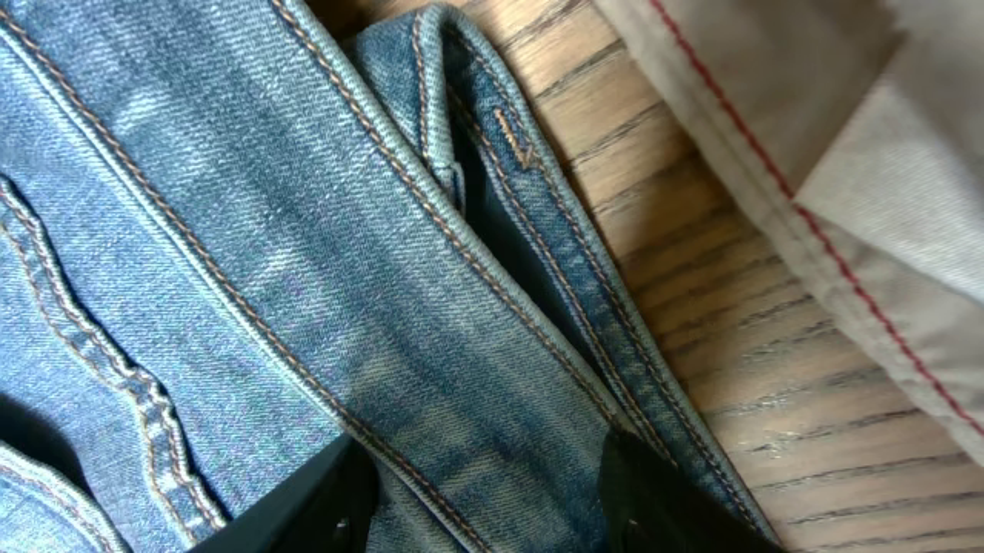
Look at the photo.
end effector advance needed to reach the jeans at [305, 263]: 7 millimetres
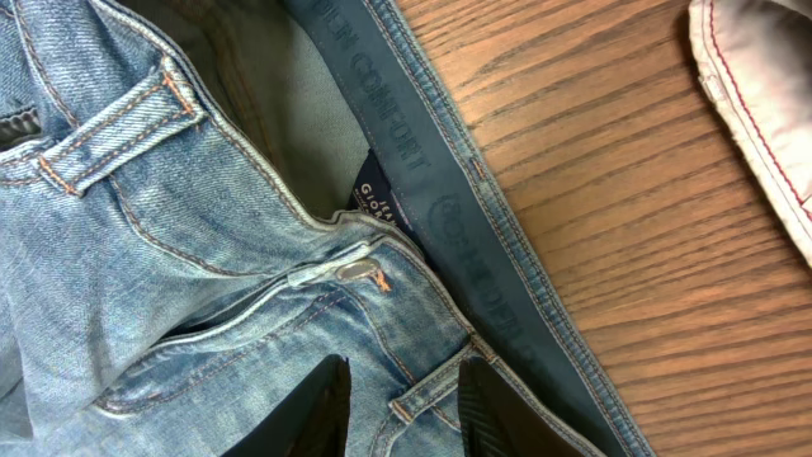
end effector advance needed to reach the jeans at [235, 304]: 83 millimetres
